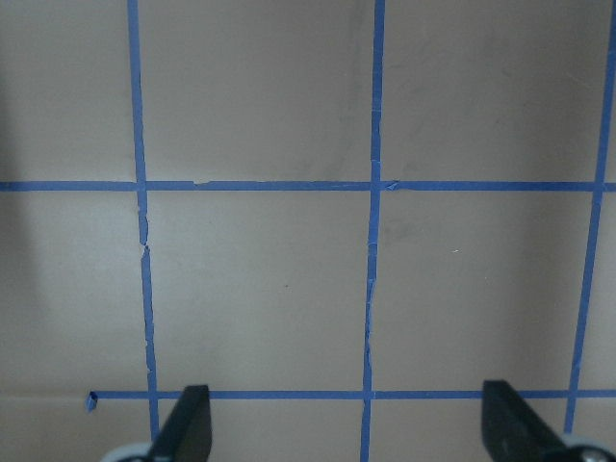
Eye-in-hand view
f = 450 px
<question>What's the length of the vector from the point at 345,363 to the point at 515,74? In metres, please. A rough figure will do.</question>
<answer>The distance is about 0.35 m.</answer>
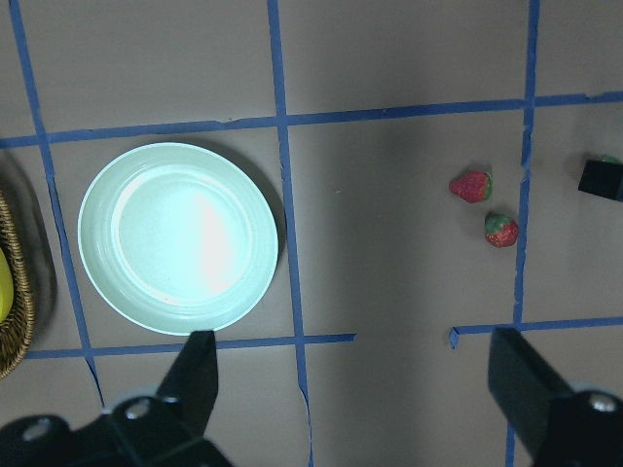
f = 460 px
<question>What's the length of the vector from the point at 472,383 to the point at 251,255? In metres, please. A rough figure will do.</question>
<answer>The distance is about 0.29 m.</answer>
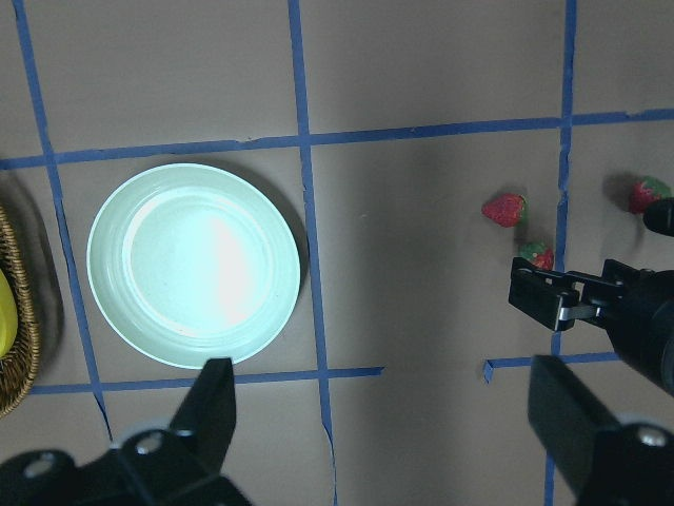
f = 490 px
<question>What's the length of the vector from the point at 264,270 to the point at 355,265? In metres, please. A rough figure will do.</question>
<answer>The distance is about 0.09 m.</answer>
